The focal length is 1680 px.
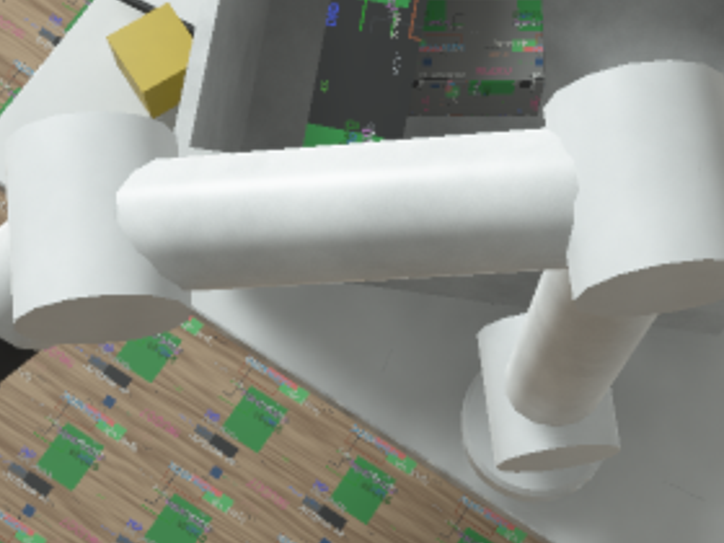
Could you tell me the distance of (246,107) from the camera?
1.324m

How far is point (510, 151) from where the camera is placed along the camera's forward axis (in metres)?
0.755

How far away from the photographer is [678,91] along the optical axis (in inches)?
28.66

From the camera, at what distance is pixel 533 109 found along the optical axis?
1.319 metres

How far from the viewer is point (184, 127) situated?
43.32 inches

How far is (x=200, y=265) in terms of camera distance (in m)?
0.803

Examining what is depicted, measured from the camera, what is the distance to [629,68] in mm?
731

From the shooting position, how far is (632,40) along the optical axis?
1.349 metres

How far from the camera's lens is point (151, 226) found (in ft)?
2.635
